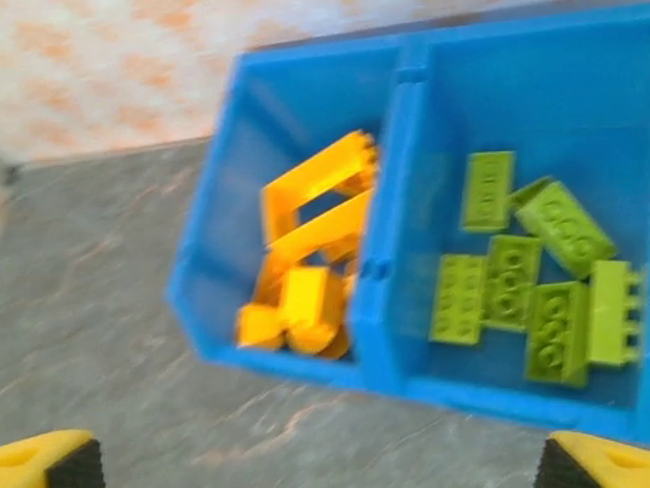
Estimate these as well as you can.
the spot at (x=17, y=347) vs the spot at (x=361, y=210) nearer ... spot at (x=361, y=210)
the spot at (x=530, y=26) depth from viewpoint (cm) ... 35
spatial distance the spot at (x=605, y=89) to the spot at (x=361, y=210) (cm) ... 18
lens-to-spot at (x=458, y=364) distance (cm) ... 39
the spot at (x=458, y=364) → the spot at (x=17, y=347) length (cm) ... 48
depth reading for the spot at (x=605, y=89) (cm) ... 38
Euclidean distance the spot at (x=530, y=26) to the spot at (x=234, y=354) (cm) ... 30
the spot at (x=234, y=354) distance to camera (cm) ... 42
